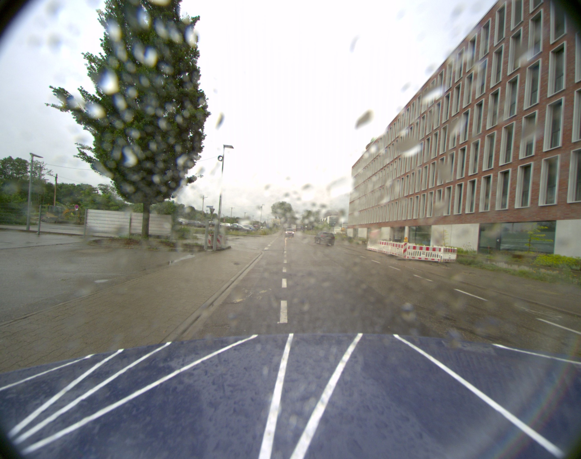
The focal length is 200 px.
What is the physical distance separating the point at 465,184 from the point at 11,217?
39.7 m

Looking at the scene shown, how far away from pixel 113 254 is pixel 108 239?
18.3 ft

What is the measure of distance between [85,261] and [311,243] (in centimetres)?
1782

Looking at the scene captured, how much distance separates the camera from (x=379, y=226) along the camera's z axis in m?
37.5

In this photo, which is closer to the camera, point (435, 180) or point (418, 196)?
point (435, 180)

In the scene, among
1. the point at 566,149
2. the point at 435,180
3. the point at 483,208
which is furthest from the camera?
the point at 435,180

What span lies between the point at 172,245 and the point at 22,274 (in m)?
6.66

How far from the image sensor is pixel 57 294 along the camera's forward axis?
13.4ft

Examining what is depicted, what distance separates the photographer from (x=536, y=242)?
1295 centimetres

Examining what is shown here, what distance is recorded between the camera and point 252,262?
389 inches

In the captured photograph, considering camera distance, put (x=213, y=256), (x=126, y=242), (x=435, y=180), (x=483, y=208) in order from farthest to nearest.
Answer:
(x=435, y=180) > (x=483, y=208) > (x=126, y=242) > (x=213, y=256)

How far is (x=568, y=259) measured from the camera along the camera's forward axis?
31.8 feet

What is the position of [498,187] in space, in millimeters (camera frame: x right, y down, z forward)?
(15626, -3368, 15394)

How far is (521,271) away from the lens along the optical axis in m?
10.3

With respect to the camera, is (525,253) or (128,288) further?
(525,253)

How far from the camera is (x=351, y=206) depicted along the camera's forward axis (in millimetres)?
57717

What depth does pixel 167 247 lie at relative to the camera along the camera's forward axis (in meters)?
10.6

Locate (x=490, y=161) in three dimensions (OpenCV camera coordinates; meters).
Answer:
(16.22, -5.72, 16.66)

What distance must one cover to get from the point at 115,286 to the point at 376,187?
42351 mm

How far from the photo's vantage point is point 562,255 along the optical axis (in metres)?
11.5

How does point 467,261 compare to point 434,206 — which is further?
point 434,206

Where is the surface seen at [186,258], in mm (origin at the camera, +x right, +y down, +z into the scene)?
(-4700, 1173, 9143)

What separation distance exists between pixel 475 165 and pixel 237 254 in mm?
21593
